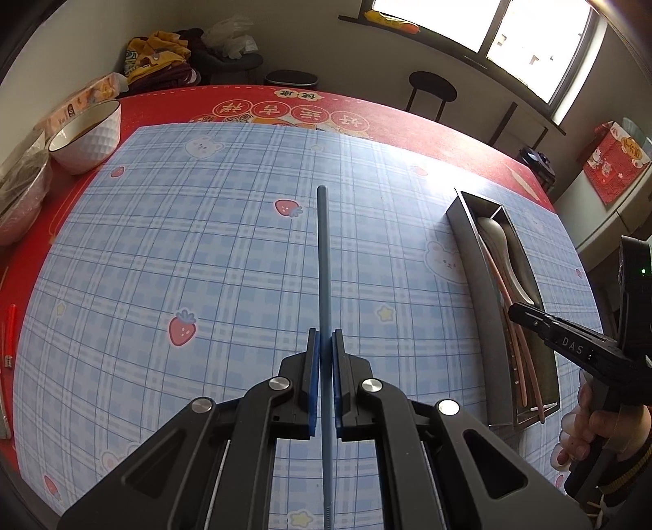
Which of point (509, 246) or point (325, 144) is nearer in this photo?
point (509, 246)

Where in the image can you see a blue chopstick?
[323,253]

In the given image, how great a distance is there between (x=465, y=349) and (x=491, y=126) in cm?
149.2

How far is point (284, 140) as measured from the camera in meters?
0.323

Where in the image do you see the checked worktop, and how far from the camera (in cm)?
[183, 253], 20.7 cm

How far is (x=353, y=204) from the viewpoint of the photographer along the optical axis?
27.5 cm

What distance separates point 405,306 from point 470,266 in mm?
100

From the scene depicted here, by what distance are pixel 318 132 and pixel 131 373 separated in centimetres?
39.1

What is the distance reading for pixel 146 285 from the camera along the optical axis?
0.604 ft

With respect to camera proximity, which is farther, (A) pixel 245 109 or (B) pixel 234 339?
(A) pixel 245 109

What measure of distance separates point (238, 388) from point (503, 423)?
8.94 inches

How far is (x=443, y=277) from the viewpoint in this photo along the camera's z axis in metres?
0.247

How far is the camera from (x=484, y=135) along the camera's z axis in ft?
3.600

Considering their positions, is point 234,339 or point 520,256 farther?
point 520,256

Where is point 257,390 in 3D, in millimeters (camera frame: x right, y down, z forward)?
(-21, 37, 70)

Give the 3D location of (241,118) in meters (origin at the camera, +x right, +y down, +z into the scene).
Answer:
(-0.137, -0.251, 0.343)

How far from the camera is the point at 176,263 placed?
0.659 ft

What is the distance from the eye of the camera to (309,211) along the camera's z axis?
0.258 meters

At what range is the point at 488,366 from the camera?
0.192 m
